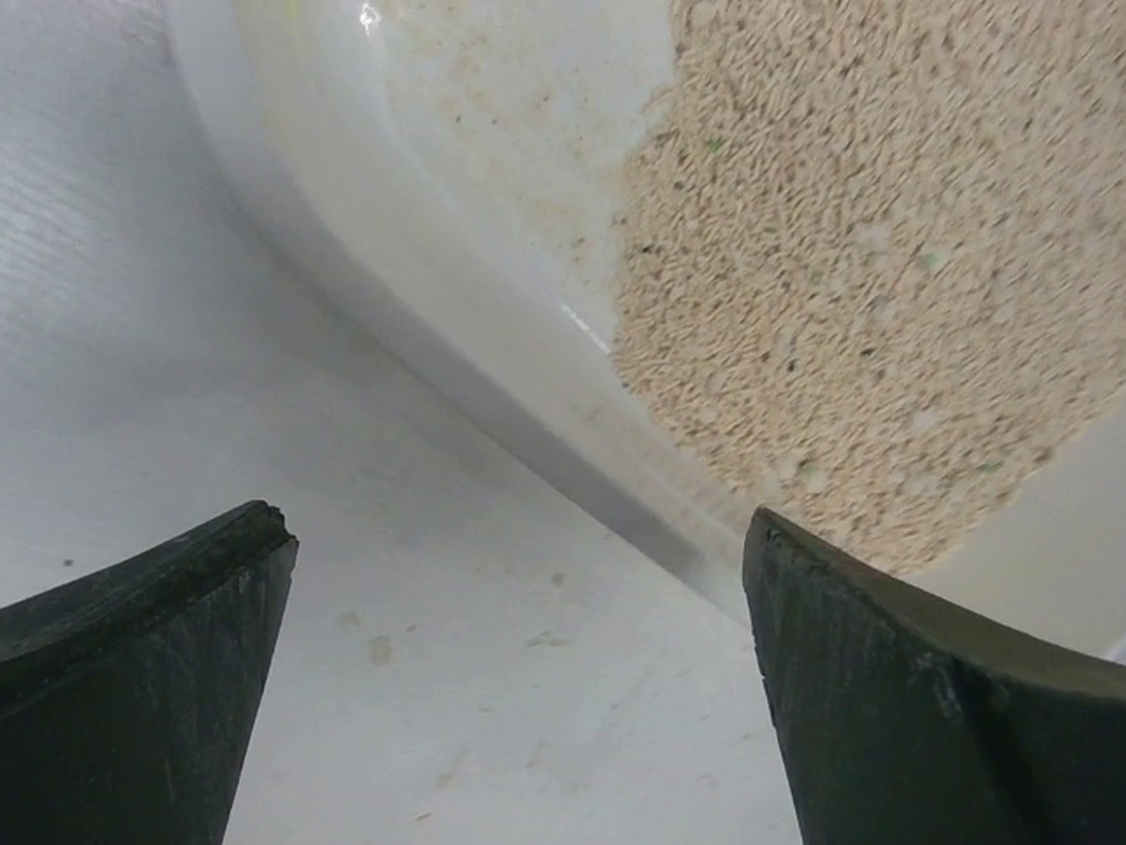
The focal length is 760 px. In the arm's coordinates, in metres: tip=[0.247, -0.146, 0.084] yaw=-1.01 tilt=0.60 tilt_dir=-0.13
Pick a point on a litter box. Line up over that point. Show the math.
Litter box: at (423, 124)
Where the gripper would land: (414, 387)
Error right in the image: about 0.006 m
Error up in the image: about 0.068 m
Image right, in the arm's axes = (cos(yaw), sin(yaw)) = (cos(-1.01), sin(-1.01)) = (0.532, -0.847)
Image up, in the arm's axes = (-sin(yaw), cos(yaw)) = (0.847, 0.532)
Move = error right * image right + error up * image up = 0.006 * (0.532, -0.847) + 0.068 * (0.847, 0.532) = (0.061, 0.031) m
Goal = tip + move = (0.247, -0.146) + (0.061, 0.031) = (0.308, -0.115) m
Distance to move = sqrt(0.061^2 + 0.031^2) = 0.068 m
Already lined up (within 0.02 m)? 0.068 >= 0.02, so no
